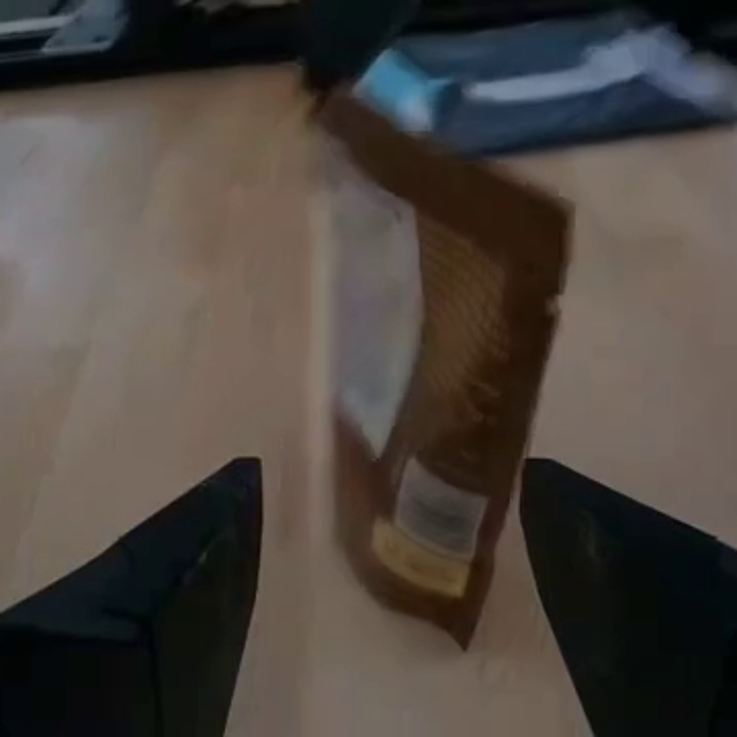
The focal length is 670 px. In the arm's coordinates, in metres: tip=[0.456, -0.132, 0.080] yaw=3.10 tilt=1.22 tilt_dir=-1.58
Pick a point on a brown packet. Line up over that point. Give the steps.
Brown packet: pixel (445, 234)
Going straight down, the gripper lands at: (399, 690)
Error right in the picture ≈ 0.010 m
Error up in the picture ≈ 0.021 m
Picture right, in the arm's axes = (cos(yaw), sin(yaw)) = (cos(3.10), sin(3.10)) = (-0.999, 0.042)
Picture up, in the arm's axes = (-sin(yaw), cos(yaw)) = (-0.042, -0.999)
Move = error right · picture right + error up · picture up = 0.010 · (-0.999, 0.042) + 0.021 · (-0.042, -0.999) = (-0.011, -0.021) m
Goal = tip + move = (0.456, -0.132) + (-0.011, -0.021) = (0.445, -0.153) m
Distance to move = √((-0.011)² + (-0.021)²) = 0.024 m
Lined up before the move (within 0.02 m)? 0.024 ≥ 0.02, so no
